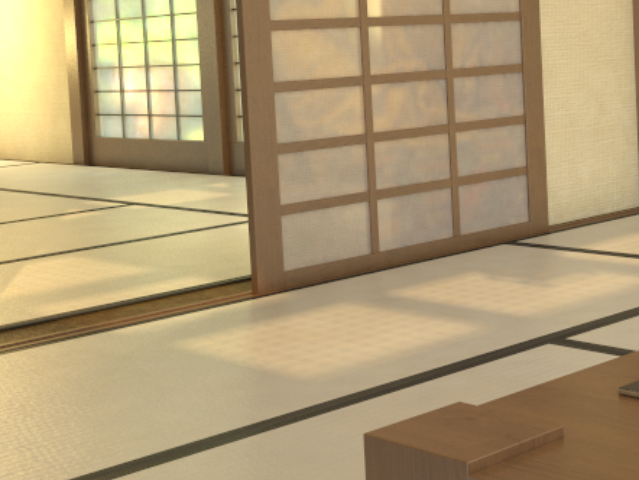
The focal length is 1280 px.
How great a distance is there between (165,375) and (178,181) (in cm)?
418

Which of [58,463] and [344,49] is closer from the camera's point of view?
[58,463]

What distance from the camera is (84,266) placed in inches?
172

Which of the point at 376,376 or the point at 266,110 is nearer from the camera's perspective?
the point at 376,376

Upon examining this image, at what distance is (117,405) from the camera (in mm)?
2648

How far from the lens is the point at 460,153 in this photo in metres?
4.26

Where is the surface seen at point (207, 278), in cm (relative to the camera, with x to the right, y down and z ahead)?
(-35, 12, 401)

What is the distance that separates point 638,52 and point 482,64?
1.02 meters

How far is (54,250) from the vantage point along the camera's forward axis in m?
4.76

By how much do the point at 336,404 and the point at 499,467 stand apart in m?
1.46

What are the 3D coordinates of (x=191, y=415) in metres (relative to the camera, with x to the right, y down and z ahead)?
(-0.25, 0.34, 2.54)

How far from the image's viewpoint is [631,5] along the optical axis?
4.98 meters

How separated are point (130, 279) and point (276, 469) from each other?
196 centimetres

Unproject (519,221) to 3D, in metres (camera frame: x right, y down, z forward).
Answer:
(0.70, -0.06, 4.48)

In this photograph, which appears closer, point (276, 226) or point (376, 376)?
point (376, 376)

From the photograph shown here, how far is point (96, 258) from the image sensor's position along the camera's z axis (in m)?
4.54

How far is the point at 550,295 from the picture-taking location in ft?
11.3

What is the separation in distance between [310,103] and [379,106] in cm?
28

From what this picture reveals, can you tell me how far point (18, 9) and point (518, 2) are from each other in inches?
211

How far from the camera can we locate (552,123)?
472 centimetres

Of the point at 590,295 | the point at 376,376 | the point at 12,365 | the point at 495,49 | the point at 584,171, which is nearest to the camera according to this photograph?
the point at 376,376

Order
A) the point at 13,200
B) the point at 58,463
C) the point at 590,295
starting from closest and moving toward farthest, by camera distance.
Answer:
the point at 58,463 → the point at 590,295 → the point at 13,200

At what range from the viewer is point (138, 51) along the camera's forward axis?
7.88 m
